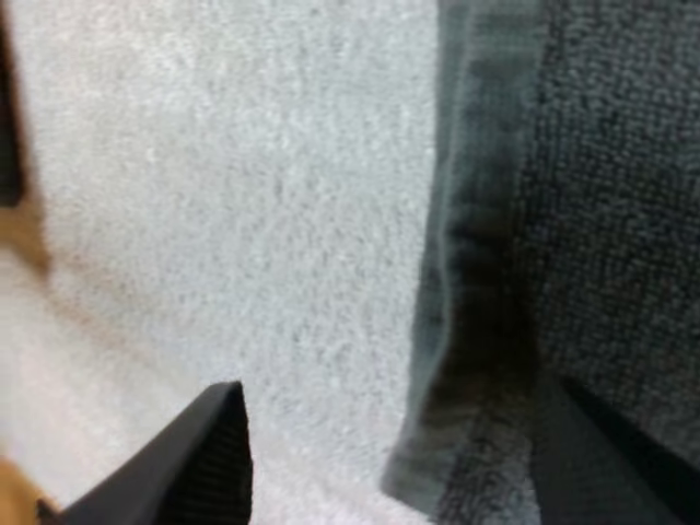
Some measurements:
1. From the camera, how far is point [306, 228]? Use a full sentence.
The camera is separated from point [306, 228] by 20.7 centimeters.
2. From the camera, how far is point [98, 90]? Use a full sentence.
The camera is separated from point [98, 90] by 27.1 centimeters.
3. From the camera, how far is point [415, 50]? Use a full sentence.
The camera is separated from point [415, 50] by 16.4 centimeters.
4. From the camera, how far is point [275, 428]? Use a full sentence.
The camera is separated from point [275, 428] by 24.4 centimeters.
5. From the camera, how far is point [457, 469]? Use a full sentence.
The camera is separated from point [457, 469] by 15.5 centimeters.
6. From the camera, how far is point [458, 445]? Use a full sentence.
The camera is separated from point [458, 445] by 15.4 centimeters.
